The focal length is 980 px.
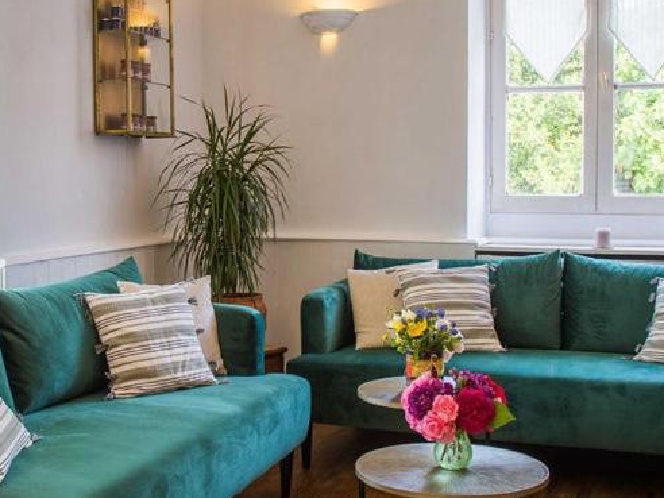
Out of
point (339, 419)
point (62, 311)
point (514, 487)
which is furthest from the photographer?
point (339, 419)

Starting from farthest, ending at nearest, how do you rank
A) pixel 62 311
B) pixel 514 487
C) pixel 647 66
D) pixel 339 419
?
pixel 647 66 > pixel 339 419 > pixel 62 311 > pixel 514 487

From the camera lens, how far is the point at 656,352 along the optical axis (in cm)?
410

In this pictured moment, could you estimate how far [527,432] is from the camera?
156 inches

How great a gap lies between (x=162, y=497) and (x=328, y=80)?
311cm

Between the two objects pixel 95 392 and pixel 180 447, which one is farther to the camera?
pixel 95 392

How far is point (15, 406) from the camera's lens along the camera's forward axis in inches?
121

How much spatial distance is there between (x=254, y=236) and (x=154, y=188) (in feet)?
1.94

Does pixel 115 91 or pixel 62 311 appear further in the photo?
pixel 115 91

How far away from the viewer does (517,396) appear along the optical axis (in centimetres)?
395

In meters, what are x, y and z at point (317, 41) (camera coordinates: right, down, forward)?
(-0.08, -1.12, 5.26)

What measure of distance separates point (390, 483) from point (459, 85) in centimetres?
306

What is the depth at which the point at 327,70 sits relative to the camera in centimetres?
526

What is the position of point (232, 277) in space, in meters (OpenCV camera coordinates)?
(-0.47, 0.13, 4.66)

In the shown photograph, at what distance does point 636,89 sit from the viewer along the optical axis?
5164mm

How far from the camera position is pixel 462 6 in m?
5.02

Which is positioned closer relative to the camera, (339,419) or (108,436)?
(108,436)

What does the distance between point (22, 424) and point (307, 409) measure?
1.30 m

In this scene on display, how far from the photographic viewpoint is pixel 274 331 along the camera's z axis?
17.7 feet

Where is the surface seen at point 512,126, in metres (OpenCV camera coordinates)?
(0.96, -0.66, 5.34)

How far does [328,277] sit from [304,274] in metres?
0.13

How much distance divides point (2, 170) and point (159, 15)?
1478 millimetres

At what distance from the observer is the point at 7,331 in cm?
310
